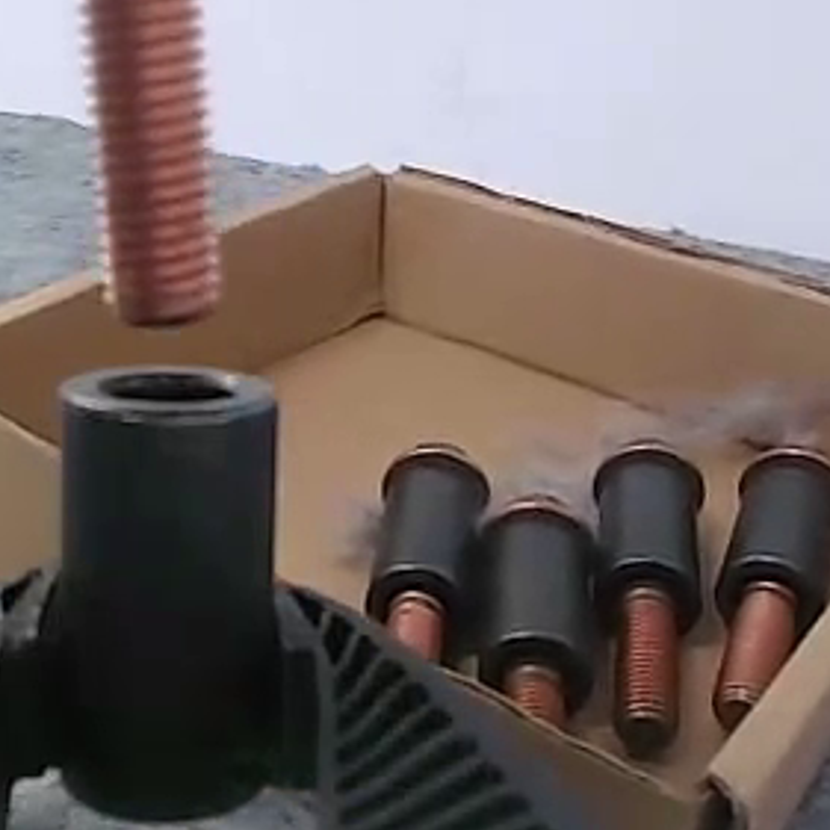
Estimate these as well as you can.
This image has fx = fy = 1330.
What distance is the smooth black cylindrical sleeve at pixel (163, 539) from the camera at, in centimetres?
roughly 10.8 cm
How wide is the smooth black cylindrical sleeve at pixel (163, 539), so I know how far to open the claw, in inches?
roughly 0.7 in
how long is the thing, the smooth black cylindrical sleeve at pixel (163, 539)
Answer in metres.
roughly 0.038 m
